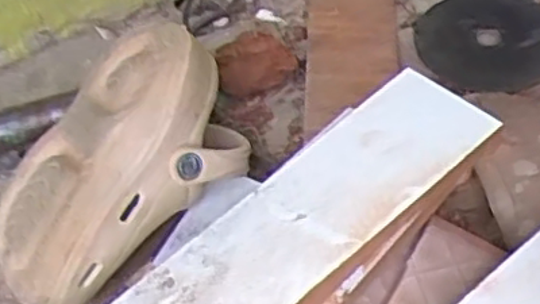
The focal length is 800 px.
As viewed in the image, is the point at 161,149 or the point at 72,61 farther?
the point at 72,61

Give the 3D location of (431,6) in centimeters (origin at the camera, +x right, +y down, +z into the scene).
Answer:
(11.4, -10.3, 55.3)

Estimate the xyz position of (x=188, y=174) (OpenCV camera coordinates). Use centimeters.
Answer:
(-4.1, 1.2, 41.3)

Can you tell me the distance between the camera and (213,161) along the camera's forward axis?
416 mm

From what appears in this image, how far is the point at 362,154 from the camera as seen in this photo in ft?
1.223

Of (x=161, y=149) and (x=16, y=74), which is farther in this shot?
(x=16, y=74)

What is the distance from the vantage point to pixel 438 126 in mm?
368

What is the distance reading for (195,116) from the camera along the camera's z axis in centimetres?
41.3

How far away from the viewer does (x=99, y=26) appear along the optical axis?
21.01 inches

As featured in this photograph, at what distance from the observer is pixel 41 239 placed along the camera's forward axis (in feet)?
1.301

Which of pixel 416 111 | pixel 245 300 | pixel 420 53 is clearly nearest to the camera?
pixel 245 300

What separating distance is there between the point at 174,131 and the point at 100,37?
161mm

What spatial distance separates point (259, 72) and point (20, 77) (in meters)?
0.148

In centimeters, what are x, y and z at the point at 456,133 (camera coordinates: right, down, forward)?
(8.6, -0.9, 36.0)

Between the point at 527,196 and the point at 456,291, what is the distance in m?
0.088

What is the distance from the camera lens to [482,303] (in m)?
0.347

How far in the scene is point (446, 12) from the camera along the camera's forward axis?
1.750ft

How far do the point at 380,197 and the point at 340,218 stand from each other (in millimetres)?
20

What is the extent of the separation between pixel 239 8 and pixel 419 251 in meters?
0.248

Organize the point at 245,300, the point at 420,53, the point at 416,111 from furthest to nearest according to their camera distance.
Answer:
the point at 420,53 → the point at 416,111 → the point at 245,300

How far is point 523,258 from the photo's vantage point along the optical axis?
1.162 ft

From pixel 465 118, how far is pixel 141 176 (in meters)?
0.162
